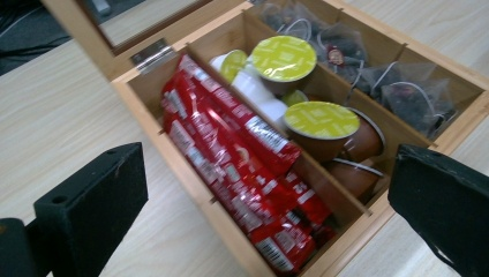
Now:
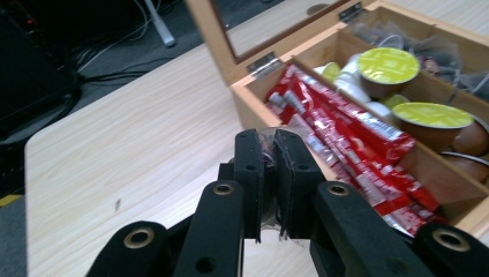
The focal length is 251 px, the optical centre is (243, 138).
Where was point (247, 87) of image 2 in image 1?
[129, 84]
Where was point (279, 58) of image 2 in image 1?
[172, 46]
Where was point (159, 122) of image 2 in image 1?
[48, 121]
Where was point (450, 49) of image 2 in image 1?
[355, 37]
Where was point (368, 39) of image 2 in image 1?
[278, 22]
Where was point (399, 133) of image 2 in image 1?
[285, 143]
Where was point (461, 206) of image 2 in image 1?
[345, 218]
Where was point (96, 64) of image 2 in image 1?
[13, 34]
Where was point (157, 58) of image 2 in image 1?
hidden
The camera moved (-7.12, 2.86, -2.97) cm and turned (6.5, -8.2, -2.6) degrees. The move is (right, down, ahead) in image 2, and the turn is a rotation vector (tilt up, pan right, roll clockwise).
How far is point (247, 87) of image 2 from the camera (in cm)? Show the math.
In image 1: (129, 84)
Lens distortion: small
Without the rotation = (129, 84) rotated by (-6.5, 8.2, 2.6) degrees = (173, 111)
Parallax in x = 173 − 247 = -74 px
Pixels from centre = 173 − 243 = -70 px
Depth = (focal length × move right − pixels from centre × move ahead) ÷ parallax = (251 × (-7.12) − (-70) × (-2.97)) ÷ (-74) = (-1787.12 − 207.9) ÷ (-74) = -1995.02 ÷ (-74) = 27.0 cm
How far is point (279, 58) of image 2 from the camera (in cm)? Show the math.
In image 1: (172, 46)
Lens distortion: small
Without the rotation = (172, 46) rotated by (-6.5, 8.2, 2.6) degrees = (215, 77)
Parallax in x = 215 − 279 = -64 px
Pixels from centre = 215 − 243 = -28 px
Depth = (focal length × move right − pixels from centre × move ahead) ÷ parallax = (251 × (-7.12) − (-28) × (-2.97)) ÷ (-64) = (-1787.12 − 83.16) ÷ (-64) = -1870.28 ÷ (-64) = 29.2 cm
